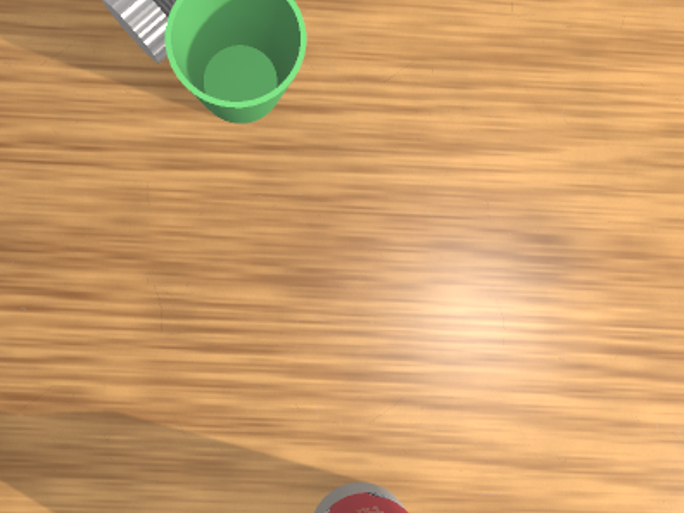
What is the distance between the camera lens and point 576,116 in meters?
0.684

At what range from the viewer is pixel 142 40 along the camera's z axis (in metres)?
0.625

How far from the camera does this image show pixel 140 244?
661 millimetres

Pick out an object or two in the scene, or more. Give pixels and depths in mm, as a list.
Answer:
- cup (235, 44): 665 mm

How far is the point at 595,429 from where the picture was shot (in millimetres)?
674
